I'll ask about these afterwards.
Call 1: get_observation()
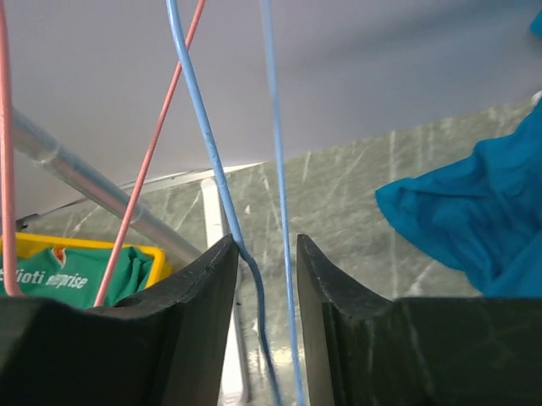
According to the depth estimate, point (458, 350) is 31mm from the camera.
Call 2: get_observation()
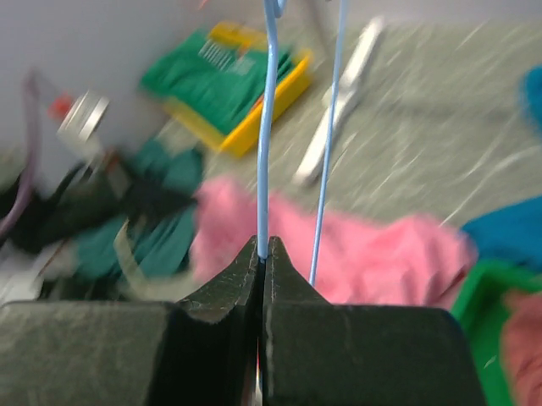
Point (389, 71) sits 597mm from the camera.
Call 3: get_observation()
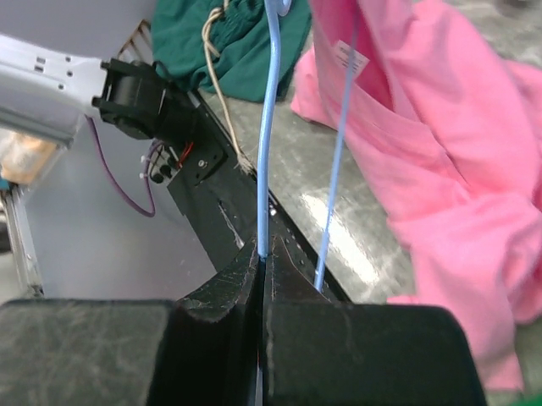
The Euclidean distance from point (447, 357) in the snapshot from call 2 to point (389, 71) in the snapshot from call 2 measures 646mm.
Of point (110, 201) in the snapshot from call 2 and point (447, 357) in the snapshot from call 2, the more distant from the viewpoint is point (110, 201) in the snapshot from call 2.
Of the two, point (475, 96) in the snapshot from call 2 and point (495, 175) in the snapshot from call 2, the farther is point (475, 96) in the snapshot from call 2.
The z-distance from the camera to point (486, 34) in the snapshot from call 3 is 336mm.
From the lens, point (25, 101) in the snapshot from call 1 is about 473mm away.
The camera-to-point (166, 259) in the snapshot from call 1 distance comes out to 579mm.
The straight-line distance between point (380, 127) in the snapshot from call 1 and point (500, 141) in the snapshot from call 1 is 178mm.
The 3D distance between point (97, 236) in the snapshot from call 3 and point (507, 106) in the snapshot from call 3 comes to 640mm.
